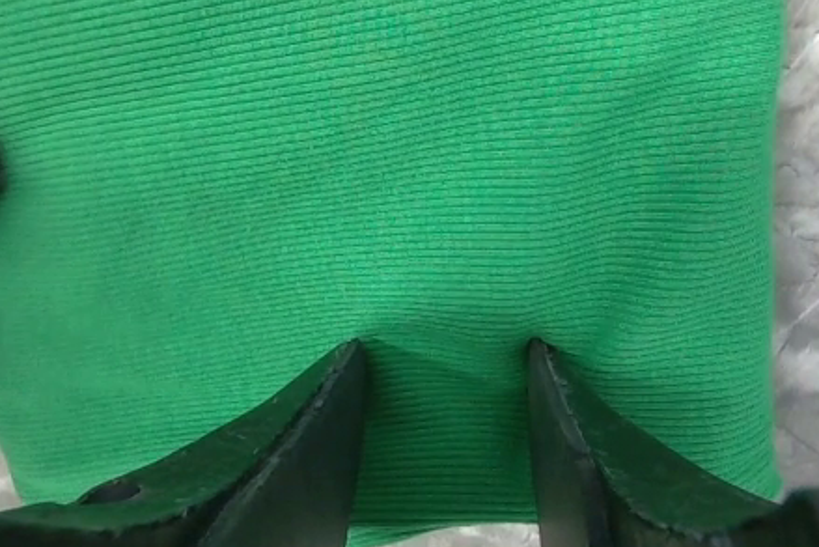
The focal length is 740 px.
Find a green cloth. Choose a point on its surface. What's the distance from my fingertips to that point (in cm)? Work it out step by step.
Where the fingertips would meet: pixel (444, 364), depth ~ 14.9 cm
Green cloth: pixel (424, 94), depth ~ 13.1 cm
Forward = object depth - fingertip depth = 13.1 - 14.9 = -1.8 cm
Right of the fingertips ~ -0.3 cm
Down from the fingertips ~ -5.0 cm
Distance = sqrt(forward**2 + right**2 + down**2) = sqrt((-1.8)**2 + (-0.3)**2 + (-5.0)**2) = 5.3 cm
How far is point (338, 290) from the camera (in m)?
0.144
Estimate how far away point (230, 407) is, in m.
0.156
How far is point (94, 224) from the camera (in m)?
0.148
